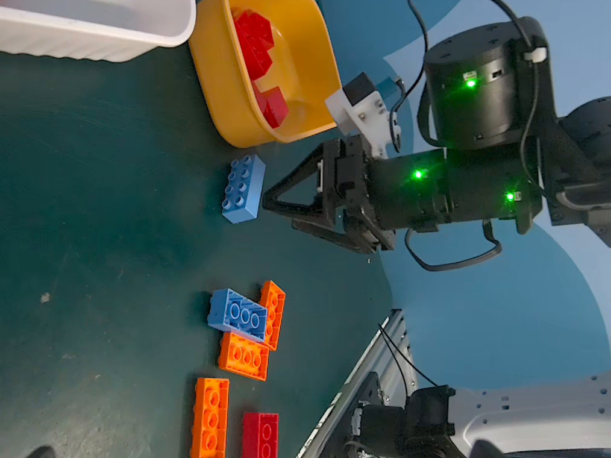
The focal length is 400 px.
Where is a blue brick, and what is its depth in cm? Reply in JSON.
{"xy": [248, 169], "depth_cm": 41.3}
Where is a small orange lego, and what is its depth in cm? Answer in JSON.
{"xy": [212, 390], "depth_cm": 34.8}
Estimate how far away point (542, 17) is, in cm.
62.4
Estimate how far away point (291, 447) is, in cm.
44.4
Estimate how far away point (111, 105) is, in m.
0.315
